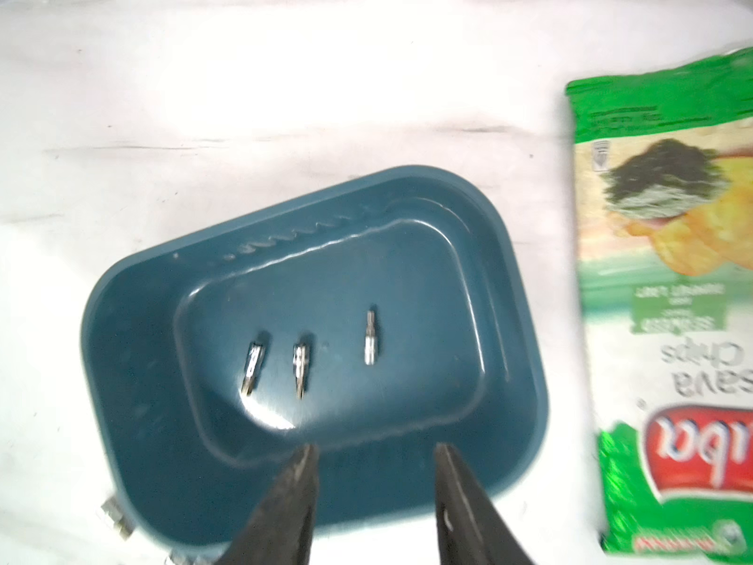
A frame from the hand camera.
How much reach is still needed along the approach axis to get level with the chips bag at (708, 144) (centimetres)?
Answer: Around 13.4 centimetres to go.
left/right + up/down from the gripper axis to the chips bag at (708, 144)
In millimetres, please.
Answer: It's 189 millimetres to the right and 73 millimetres up in the gripper's frame.
